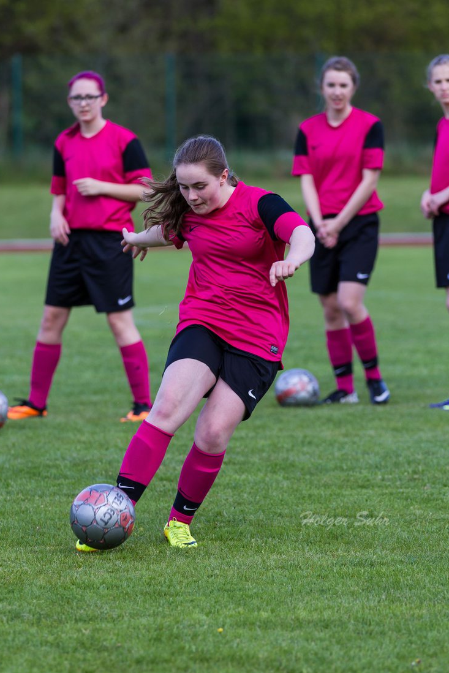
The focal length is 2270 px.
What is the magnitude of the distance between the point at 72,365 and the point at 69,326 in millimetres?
5148

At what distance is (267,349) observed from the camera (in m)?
9.74

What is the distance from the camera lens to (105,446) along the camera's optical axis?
1359 centimetres

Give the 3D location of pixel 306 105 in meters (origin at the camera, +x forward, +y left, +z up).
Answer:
(64.85, -2.34, 6.60)

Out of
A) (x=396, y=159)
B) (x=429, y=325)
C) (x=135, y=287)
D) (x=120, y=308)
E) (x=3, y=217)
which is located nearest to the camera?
(x=120, y=308)

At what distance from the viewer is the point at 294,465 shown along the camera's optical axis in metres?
12.6

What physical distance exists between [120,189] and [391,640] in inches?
308

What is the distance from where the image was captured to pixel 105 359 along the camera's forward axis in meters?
20.6

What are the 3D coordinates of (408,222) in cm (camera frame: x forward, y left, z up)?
(5463, -442, 274)

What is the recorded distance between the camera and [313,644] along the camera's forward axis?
7.34 metres

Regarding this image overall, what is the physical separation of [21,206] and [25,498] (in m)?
46.3

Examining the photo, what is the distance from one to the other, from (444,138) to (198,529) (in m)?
6.57

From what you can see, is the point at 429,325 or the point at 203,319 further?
the point at 429,325

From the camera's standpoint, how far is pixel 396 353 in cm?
2096

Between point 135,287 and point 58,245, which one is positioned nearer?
point 58,245

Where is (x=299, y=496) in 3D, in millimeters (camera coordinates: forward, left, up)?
(11218, -372, -792)

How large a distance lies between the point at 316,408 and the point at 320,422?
1048 millimetres

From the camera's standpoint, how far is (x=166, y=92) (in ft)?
207

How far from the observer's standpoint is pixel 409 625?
25.3ft

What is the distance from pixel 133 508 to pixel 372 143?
709 centimetres

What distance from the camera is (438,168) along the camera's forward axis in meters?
16.2

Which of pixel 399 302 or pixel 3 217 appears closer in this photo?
pixel 399 302

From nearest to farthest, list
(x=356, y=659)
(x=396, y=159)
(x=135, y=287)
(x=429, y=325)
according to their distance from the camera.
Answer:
1. (x=356, y=659)
2. (x=429, y=325)
3. (x=135, y=287)
4. (x=396, y=159)
